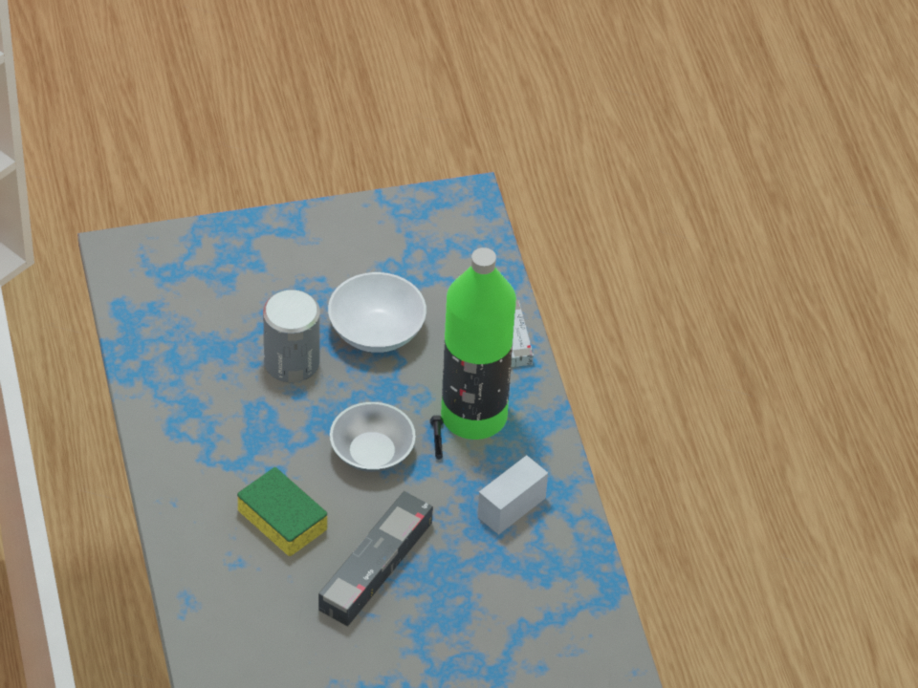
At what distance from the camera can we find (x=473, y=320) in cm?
394.3

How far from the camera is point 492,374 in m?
4.026

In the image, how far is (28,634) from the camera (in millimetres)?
4193

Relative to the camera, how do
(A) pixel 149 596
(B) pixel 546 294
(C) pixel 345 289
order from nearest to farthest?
(C) pixel 345 289 → (A) pixel 149 596 → (B) pixel 546 294

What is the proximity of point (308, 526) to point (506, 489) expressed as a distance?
0.256 m

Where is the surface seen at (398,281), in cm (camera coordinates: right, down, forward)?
(-8.2, -8.4, 424.1)

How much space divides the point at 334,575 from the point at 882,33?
2165 millimetres

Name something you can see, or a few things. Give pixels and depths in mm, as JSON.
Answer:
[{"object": "block", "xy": [513, 494], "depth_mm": 4000}, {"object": "bowl", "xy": [372, 436], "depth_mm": 4115}]

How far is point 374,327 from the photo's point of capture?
13.894 feet

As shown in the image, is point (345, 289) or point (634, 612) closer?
point (634, 612)

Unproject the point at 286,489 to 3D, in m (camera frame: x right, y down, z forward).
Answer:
(-0.220, 0.186, 4.013)

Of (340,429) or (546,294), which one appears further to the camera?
(546,294)

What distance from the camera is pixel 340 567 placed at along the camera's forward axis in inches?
154.99

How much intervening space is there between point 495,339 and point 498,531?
9.83 inches

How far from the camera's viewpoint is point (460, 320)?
3952 mm

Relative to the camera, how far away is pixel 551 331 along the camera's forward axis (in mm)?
5212

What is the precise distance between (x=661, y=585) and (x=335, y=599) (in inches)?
42.90

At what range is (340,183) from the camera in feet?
17.746
